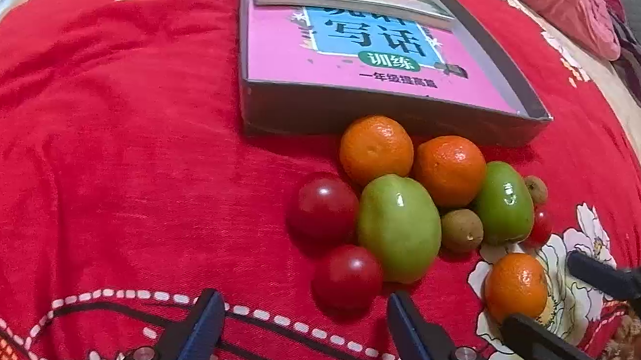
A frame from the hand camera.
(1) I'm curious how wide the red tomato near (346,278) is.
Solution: 3.2 centimeters
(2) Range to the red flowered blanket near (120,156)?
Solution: 13.5 centimeters
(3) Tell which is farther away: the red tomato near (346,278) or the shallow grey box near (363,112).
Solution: the shallow grey box
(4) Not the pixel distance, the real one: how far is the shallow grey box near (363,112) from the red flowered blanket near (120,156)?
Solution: 13.1 centimeters
